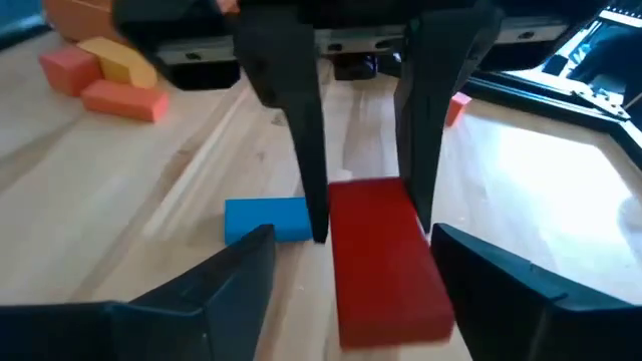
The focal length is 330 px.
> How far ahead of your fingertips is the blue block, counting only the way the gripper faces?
11.0 centimeters
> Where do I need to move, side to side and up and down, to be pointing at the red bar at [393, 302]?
right 0.6 centimeters and down 0.3 centimeters
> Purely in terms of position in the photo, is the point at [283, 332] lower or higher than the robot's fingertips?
lower
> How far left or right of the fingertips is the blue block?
left 4.3 centimeters
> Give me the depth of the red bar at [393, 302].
8.4 centimeters
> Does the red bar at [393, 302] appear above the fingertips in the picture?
no
